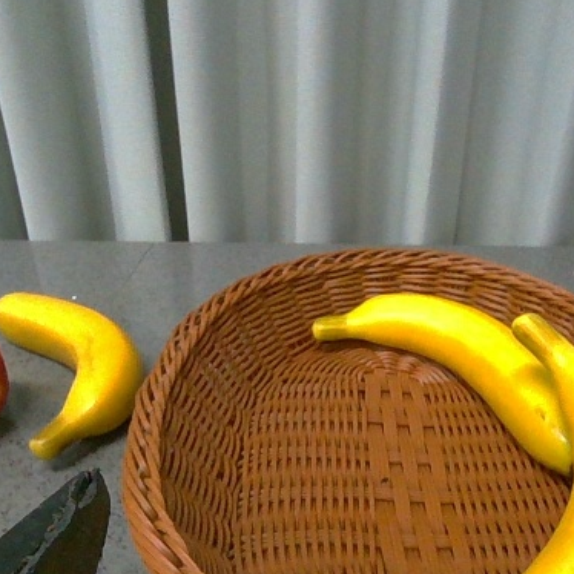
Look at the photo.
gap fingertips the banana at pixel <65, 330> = 33.5 centimetres
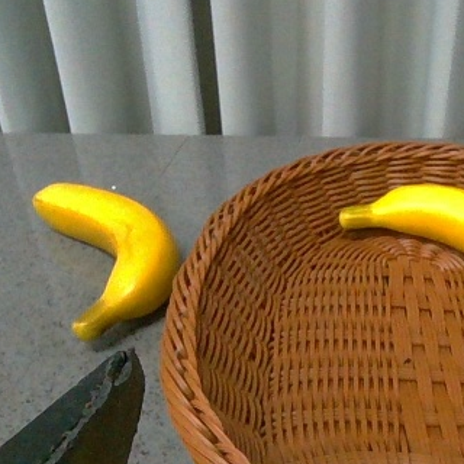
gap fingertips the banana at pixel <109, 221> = 32.8 centimetres
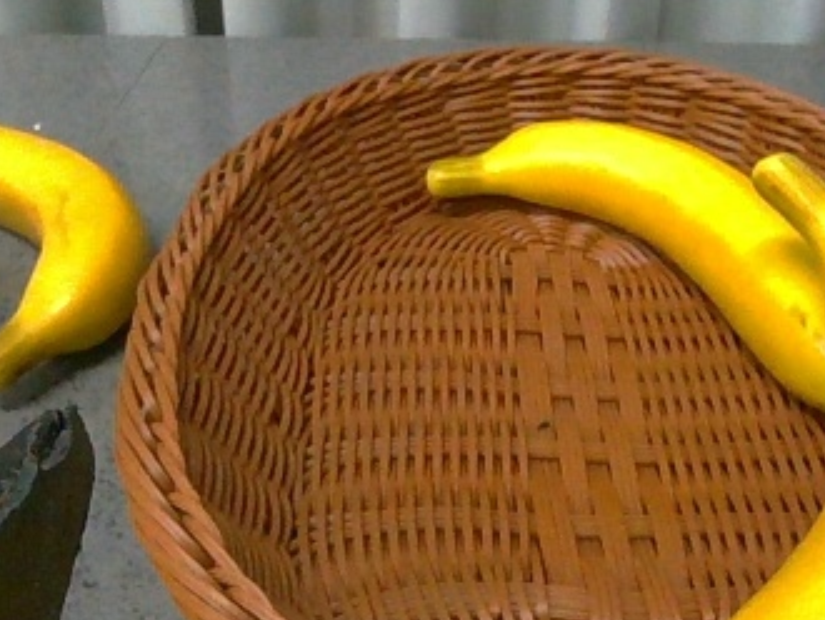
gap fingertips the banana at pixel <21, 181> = 33.5 centimetres
